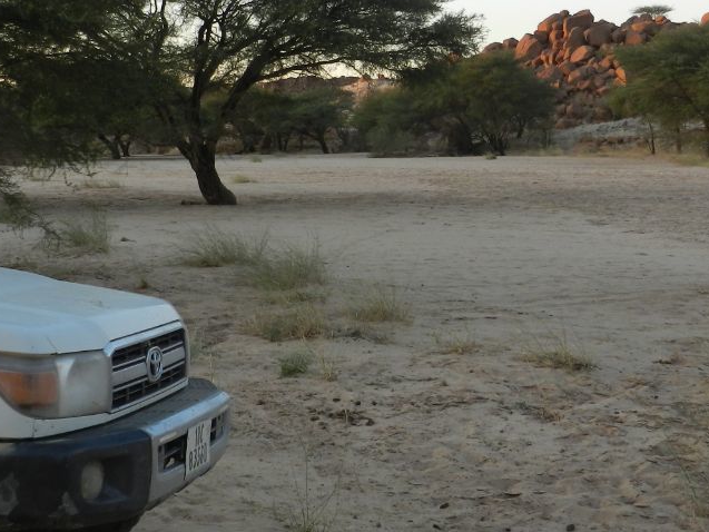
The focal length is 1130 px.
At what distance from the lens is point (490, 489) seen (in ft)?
19.6

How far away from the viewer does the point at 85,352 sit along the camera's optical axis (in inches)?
151

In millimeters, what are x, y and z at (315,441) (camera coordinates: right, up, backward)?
(-230, -1038, -6821)

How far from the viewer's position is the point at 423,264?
1523 cm

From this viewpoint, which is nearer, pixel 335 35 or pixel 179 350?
pixel 179 350

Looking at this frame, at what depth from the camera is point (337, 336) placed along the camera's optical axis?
31.8 feet

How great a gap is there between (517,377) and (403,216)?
50.9 ft

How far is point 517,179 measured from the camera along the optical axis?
1502 inches

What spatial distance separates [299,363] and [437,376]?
1.02 m

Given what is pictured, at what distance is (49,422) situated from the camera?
146 inches

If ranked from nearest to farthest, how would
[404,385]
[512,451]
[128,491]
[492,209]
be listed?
[128,491] < [512,451] < [404,385] < [492,209]

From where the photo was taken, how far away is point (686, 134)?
58.4 meters

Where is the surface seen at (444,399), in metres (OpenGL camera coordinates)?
(0.61, -0.89, -7.69)

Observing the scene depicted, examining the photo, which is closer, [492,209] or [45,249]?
[45,249]

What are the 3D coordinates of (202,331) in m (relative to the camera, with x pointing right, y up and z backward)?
(-1.35, -0.57, -10.06)

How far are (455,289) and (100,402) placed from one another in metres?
9.07

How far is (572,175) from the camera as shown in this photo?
40.6 meters

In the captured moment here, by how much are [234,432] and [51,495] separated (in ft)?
11.1

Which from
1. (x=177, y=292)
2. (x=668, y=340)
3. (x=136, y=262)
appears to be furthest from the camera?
(x=136, y=262)

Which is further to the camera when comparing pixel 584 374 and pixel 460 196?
pixel 460 196

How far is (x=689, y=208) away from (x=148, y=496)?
22127 mm

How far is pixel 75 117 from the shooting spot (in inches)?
543

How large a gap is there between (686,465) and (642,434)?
603 mm
